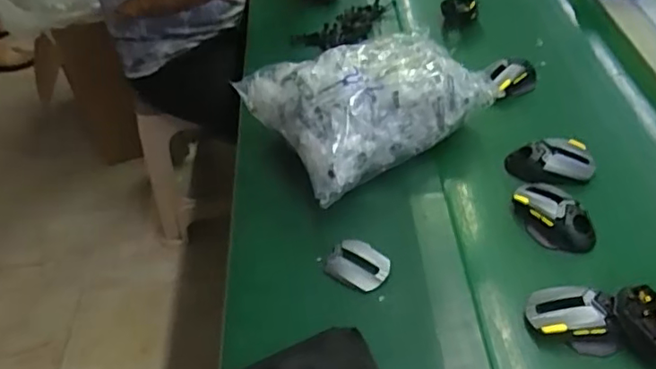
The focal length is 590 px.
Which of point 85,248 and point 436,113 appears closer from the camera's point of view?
point 436,113

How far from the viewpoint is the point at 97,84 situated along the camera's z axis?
175.7 centimetres

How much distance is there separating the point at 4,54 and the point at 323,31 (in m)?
1.687

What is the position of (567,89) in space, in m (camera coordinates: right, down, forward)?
(0.386, -0.154, 0.935)

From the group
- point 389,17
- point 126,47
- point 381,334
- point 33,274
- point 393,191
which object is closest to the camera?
point 381,334

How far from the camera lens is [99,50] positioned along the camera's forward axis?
5.300ft

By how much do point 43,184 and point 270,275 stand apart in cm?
140.4

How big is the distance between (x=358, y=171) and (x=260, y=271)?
7.14 inches

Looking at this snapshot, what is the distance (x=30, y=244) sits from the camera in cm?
174.7

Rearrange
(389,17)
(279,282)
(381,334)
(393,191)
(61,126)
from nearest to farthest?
(381,334) < (279,282) < (393,191) < (389,17) < (61,126)

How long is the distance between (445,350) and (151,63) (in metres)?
0.899

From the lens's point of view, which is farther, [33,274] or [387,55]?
[33,274]

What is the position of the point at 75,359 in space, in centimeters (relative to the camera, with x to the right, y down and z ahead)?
(-63.4, 44.1, 151.8)

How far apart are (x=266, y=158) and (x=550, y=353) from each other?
1.542 ft

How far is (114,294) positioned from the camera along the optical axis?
160.8 cm

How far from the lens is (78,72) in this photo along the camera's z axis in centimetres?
173.8

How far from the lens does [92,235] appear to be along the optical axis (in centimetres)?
172.1

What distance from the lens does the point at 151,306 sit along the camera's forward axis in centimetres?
156.7

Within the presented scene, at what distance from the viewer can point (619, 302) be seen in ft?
2.084

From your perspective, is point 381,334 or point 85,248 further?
point 85,248

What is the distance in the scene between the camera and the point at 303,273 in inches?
29.87

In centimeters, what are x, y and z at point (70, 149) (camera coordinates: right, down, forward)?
(-83.4, -11.5, 194.7)

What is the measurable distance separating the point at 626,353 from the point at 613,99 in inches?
16.81
